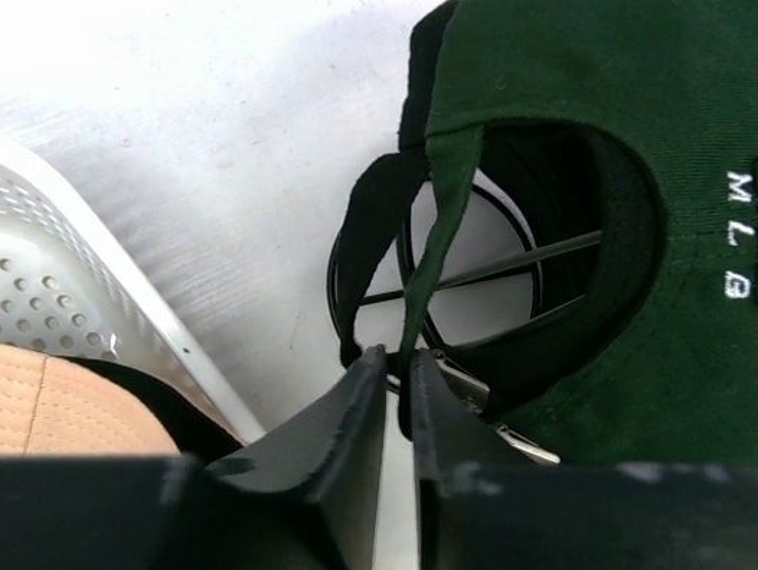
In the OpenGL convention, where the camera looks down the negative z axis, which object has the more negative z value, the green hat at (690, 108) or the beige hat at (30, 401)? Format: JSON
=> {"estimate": "the beige hat"}
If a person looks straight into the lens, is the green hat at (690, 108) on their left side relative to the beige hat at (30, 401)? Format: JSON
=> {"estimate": "yes"}
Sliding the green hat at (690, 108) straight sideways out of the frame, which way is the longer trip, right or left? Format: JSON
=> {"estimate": "left"}
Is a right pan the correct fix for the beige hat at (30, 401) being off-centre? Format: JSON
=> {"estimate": "no"}
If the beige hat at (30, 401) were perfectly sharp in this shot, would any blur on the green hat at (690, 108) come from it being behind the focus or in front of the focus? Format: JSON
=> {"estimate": "in front of the focus"}
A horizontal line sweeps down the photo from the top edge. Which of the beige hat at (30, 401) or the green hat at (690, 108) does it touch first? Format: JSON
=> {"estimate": "the green hat"}
